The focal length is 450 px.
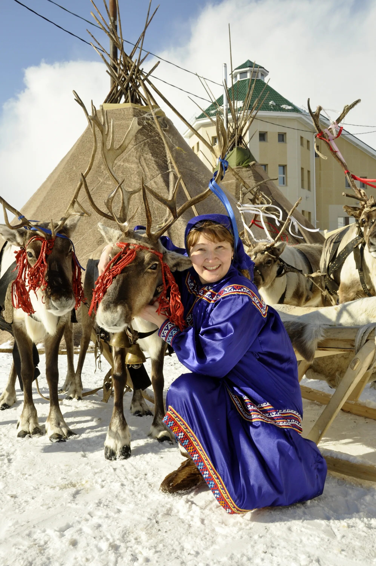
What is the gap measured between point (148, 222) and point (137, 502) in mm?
1442

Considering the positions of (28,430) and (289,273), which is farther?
(289,273)

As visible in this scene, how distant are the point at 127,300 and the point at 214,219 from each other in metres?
0.60

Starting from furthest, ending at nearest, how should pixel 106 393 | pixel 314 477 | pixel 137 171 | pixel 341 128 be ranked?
pixel 137 171
pixel 341 128
pixel 106 393
pixel 314 477

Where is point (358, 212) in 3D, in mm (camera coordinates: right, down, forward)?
(1492, -614, 3904)

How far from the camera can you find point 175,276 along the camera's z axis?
8.52 ft

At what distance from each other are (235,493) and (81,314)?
324cm

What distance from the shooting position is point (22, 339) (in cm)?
315

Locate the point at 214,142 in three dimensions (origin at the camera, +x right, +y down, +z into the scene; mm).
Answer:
(1014, -5486, 17406)

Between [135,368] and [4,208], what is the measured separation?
55.2 inches

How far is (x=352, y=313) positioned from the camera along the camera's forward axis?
109 inches

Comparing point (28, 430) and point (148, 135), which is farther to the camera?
point (148, 135)

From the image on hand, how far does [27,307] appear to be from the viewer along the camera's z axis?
293cm

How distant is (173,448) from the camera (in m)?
2.81

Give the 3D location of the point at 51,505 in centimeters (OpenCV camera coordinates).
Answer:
(-64, 105, 210)

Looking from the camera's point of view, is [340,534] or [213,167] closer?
[340,534]

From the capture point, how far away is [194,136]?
1952 cm

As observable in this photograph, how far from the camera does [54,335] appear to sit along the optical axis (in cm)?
307

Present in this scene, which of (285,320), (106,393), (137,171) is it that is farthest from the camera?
(137,171)

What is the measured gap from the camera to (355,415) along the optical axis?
3.37 metres

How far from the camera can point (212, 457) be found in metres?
1.93

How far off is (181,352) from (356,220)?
291 centimetres

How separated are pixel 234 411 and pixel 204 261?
0.71 meters
